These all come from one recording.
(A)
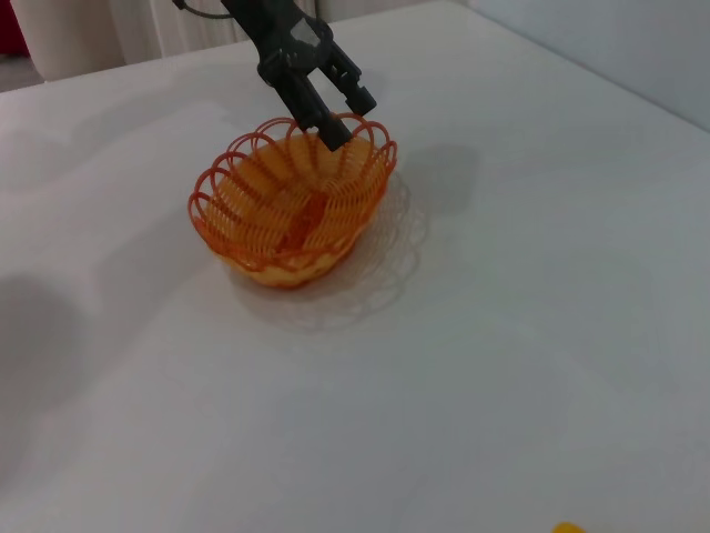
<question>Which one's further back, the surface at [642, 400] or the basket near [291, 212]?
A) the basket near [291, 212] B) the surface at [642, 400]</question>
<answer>A)</answer>
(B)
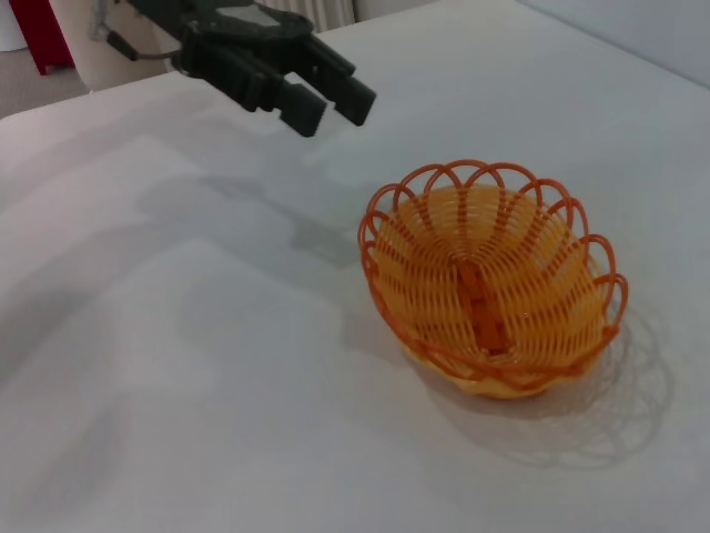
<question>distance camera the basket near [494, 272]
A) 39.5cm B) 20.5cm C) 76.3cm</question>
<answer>A)</answer>
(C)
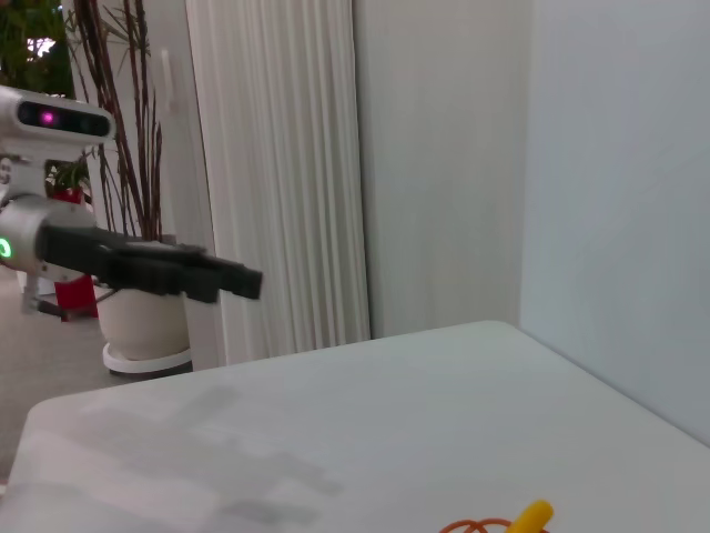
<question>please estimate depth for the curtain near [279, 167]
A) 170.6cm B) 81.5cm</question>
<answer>A)</answer>
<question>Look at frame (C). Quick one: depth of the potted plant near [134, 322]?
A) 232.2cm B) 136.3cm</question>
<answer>A)</answer>
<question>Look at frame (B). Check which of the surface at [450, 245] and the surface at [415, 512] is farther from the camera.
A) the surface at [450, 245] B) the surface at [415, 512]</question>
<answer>A)</answer>
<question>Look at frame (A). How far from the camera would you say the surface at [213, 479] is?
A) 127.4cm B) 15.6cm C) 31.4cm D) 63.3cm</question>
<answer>C)</answer>
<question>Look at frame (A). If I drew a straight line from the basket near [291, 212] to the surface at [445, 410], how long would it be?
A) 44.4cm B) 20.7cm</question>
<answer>B)</answer>
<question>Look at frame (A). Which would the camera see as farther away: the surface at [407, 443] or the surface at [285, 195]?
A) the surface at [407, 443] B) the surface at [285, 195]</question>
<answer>B)</answer>
